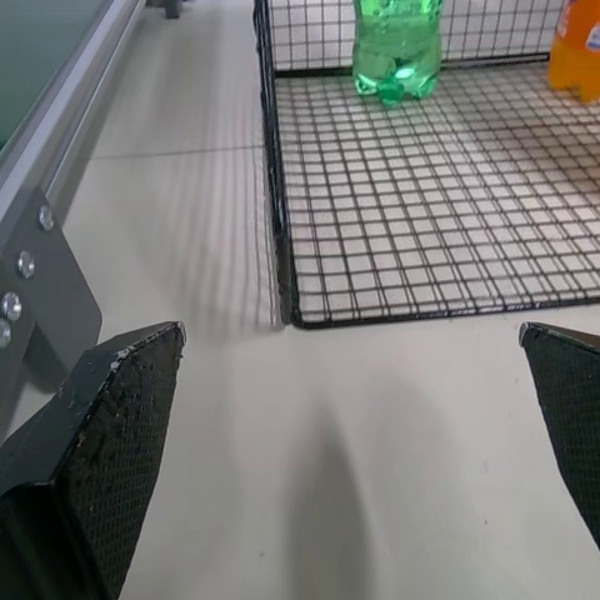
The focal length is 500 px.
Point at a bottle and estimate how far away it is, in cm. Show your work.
Position in the image: (399, 44)
Edges: (354, 51), (440, 53)
Size in the image = sqrt((440 - 354)^2 + (53 - 51)^2) = 86 px
Real size: about 5.7 cm
Distance = focal length * real size / size in the image = 500 * 5.7 / 86 = 33.1 cm
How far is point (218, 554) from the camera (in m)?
0.144
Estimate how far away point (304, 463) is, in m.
0.163
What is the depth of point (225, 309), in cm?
21.2
